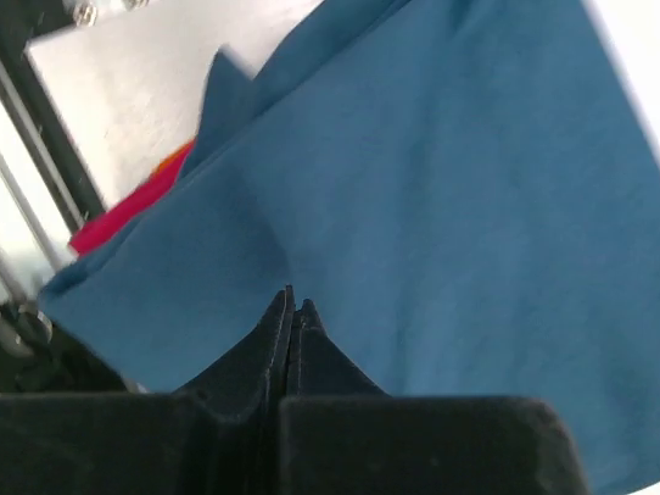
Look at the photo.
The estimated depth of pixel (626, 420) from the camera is 24cm.
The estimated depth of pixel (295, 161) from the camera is 18cm.
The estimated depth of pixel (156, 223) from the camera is 18cm.
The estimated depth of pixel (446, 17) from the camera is 19cm.
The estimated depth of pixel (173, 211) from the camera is 18cm.
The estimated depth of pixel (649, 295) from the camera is 22cm.
